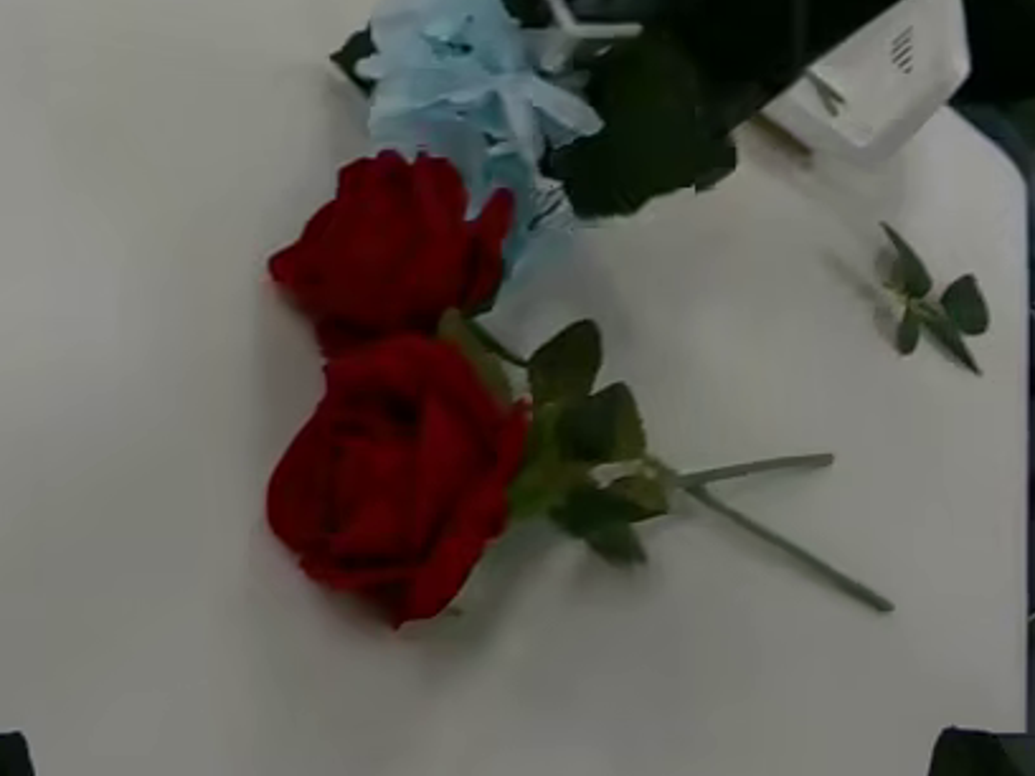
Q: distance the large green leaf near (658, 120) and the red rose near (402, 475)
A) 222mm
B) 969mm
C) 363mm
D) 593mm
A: A) 222mm
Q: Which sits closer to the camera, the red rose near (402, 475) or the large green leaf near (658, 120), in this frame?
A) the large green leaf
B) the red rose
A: B) the red rose
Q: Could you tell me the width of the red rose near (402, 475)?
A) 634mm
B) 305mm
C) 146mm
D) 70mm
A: D) 70mm
